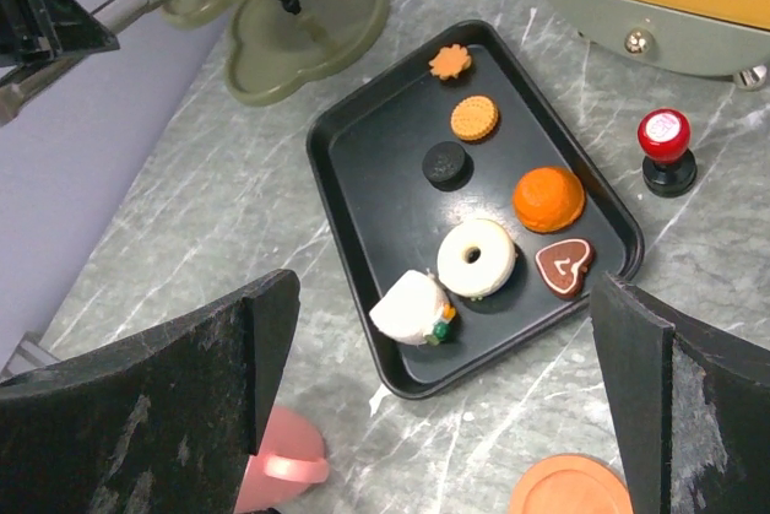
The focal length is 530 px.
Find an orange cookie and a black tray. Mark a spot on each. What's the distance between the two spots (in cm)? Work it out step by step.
Orange cookie: pixel (473, 118), depth ~ 52.6 cm
Black tray: pixel (394, 216), depth ~ 53.1 cm
Difference across the image ~ 12.5 cm
Depth difference = 53.1 - 52.6 = 0.5 cm
Distance = sqrt(difference across the image**2 + depth difference**2) = sqrt(12.5**2 + 0.5**2) = 12.5 cm
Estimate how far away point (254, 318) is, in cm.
11.8
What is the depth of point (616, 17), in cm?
43.2
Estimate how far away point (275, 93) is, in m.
0.67
